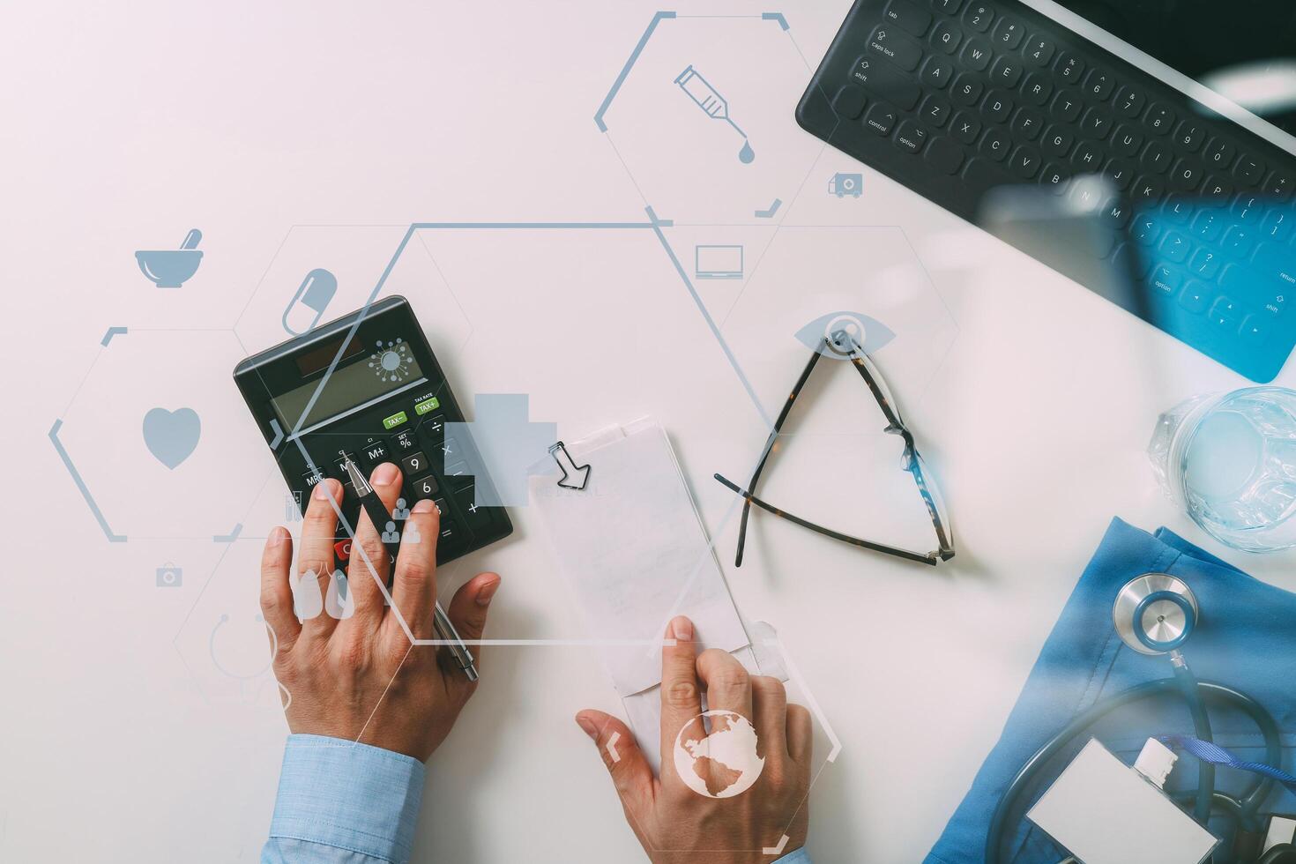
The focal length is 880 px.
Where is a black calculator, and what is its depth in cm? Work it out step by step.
Location: (372, 422)
Edge pixels: (276, 345), (507, 534)
Apparent size = sqrt((507 - 276)^2 + (534 - 345)^2) = 298 px
Physical size: about 16.3 cm
Distance = focal length * physical size / apparent size = 880 * 16.3 / 298 = 48.1 cm
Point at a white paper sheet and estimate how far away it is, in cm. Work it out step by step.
Location: (636, 552)
Edge pixels: (596, 435), (659, 681)
Apparent size = sqrt((659 - 596)^2 + (681 - 435)^2) = 254 px
Physical size: about 14.3 cm
Distance = focal length * physical size / apparent size = 880 * 14.3 / 254 = 49.5 cm
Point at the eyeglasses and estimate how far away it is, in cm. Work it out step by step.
Location: (895, 427)
Edge pixels: (801, 372), (931, 563)
Apparent size = sqrt((931 - 801)^2 + (563 - 372)^2) = 231 px
Physical size: about 13.1 cm
Distance = focal length * physical size / apparent size = 880 * 13.1 / 231 = 49.9 cm
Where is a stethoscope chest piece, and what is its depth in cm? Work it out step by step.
Location: (1155, 613)
Edge pixels: (1116, 626), (1196, 599)
Apparent size = sqrt((1196 - 1116)^2 + (626 - 599)^2) = 84 px
Physical size: about 4.7 cm
Distance = focal length * physical size / apparent size = 880 * 4.7 / 84 = 49.2 cm
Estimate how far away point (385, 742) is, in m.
0.48
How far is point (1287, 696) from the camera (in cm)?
48.7
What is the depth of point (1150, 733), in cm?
48.6
